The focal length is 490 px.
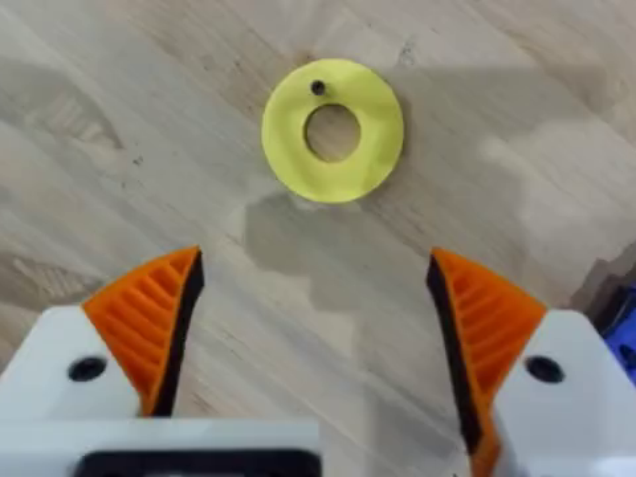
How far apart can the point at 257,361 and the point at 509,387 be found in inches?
11.54

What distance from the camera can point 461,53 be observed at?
300mm

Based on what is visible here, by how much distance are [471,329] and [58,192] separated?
0.321 meters

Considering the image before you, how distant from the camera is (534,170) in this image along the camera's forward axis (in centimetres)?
31.8

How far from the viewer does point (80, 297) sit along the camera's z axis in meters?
0.371

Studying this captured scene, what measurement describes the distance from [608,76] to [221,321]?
12.01 inches

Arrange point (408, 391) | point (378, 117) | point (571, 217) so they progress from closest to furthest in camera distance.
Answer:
1. point (378, 117)
2. point (571, 217)
3. point (408, 391)

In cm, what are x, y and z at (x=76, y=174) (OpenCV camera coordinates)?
(-17.3, -4.6, 34.0)

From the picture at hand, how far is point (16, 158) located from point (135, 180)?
89 mm

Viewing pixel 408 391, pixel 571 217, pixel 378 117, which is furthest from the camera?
pixel 408 391

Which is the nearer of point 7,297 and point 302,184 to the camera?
point 302,184

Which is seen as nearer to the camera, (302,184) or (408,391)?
(302,184)

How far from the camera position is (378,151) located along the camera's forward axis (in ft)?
1.001

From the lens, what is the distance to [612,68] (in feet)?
0.975

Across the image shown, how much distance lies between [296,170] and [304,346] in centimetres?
13.7

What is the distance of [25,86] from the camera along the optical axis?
1.064ft

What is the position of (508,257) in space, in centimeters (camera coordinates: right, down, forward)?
(13.0, 1.3, 33.6)

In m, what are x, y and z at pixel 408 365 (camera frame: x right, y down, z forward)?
(0.068, 0.095, 0.366)

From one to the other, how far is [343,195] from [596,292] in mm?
188

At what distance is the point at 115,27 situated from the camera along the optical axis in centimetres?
30.9

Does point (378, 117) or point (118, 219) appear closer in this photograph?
point (378, 117)

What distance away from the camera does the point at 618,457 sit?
90 millimetres

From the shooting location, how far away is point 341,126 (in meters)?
0.315
